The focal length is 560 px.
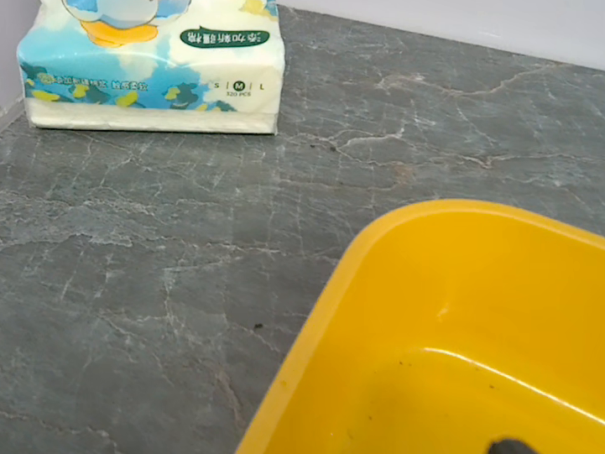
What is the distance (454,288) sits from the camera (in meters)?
0.218

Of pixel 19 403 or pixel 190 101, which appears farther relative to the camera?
pixel 190 101

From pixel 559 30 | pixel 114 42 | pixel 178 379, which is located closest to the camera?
pixel 178 379

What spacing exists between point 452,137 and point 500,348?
0.487ft

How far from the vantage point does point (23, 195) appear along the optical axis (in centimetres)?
26.8

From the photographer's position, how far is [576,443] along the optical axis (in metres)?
0.224

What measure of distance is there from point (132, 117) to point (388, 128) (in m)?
0.149

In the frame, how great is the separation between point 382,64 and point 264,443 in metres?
0.304

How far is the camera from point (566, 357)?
222mm

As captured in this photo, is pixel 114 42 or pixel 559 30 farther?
pixel 559 30

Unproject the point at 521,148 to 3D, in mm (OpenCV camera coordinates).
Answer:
(119, -44, 348)

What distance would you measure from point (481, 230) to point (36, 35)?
22.4cm

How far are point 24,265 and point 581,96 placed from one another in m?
0.346

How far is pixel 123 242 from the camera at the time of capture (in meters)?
0.258

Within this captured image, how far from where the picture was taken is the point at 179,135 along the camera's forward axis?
1.040 ft

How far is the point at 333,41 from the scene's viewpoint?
41.0 cm

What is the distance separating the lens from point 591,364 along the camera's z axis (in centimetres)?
22.0

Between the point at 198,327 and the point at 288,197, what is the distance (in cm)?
8.8

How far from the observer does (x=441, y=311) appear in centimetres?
22.4

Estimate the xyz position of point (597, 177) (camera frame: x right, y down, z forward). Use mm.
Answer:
(151, -27, 337)

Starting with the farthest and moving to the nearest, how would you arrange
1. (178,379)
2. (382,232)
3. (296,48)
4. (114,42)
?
(296,48) → (114,42) → (178,379) → (382,232)

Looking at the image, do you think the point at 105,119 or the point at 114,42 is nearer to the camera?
the point at 114,42

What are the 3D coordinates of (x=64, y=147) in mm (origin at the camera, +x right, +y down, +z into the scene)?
(-134, -42, 296)
